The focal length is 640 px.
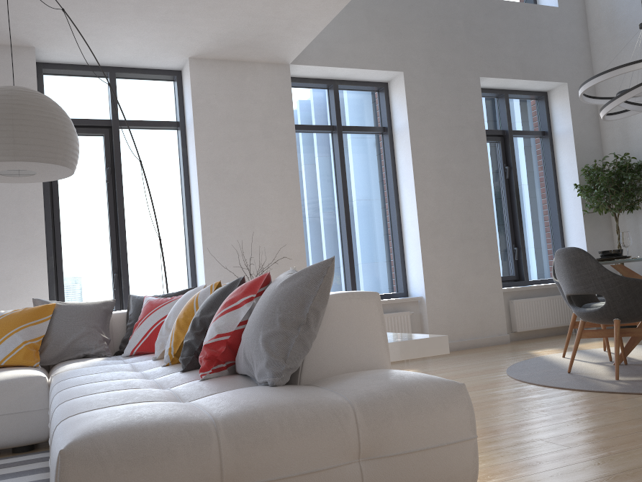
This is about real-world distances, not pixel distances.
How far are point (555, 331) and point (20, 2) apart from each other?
631cm

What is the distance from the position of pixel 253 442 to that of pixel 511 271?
6.45 m

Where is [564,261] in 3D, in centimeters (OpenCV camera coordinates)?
(167, 14, 438)

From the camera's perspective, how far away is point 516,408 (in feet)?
11.6

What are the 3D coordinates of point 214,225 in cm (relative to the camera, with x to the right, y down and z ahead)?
(-98, -14, 585)

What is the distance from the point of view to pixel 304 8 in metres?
5.11

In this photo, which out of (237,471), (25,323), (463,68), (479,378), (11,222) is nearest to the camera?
(237,471)

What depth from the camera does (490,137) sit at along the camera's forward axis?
25.4 ft

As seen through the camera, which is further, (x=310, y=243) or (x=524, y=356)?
(x=310, y=243)

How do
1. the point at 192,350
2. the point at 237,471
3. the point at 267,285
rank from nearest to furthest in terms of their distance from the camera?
the point at 237,471, the point at 267,285, the point at 192,350

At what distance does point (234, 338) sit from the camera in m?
2.52

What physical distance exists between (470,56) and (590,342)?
3361 mm

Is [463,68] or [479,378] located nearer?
[479,378]

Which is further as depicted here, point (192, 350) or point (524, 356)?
point (524, 356)

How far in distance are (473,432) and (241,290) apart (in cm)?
107

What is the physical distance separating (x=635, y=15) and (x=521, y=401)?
5.63m

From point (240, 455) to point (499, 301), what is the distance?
5.73m

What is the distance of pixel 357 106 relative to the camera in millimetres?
7110

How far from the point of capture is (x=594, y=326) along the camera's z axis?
17.4ft

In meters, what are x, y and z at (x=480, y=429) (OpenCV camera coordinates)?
(0.78, 0.92, 3.12)

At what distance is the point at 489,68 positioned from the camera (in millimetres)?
7306

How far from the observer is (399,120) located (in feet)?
22.8

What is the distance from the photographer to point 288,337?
2173 millimetres
